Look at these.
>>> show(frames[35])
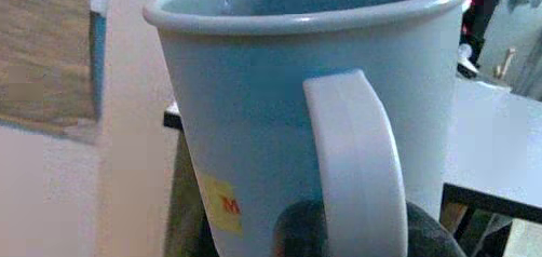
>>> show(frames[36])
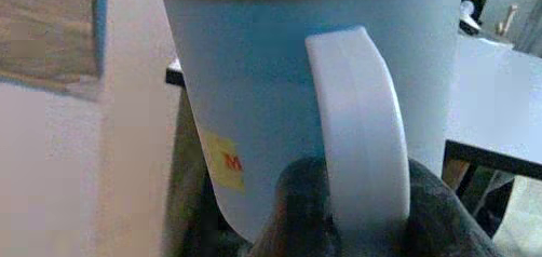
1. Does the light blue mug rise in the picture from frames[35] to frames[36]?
Yes.
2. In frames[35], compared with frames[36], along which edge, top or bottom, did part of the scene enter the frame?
Top.
